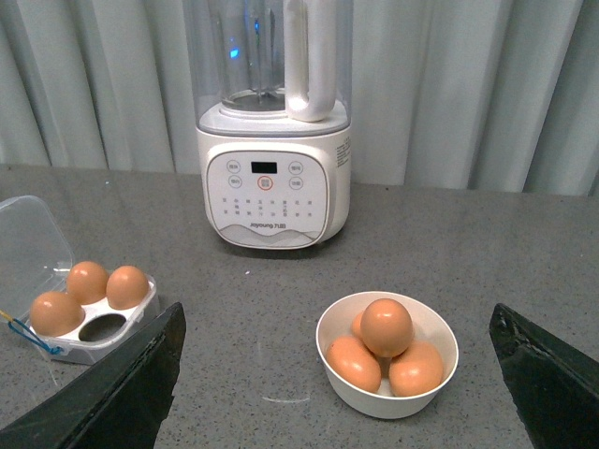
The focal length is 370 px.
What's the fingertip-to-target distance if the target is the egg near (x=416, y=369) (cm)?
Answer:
Estimated at 24.1 cm.
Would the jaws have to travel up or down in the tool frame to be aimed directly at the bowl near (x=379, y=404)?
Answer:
It's down.
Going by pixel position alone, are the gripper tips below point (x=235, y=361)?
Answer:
No.
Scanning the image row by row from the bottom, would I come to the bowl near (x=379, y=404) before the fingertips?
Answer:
Yes.
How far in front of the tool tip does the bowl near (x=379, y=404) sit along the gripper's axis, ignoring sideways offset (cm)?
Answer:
The bowl near (x=379, y=404) is 10.6 cm ahead.
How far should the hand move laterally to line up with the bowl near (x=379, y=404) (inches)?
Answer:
Should be 2.1 in right.
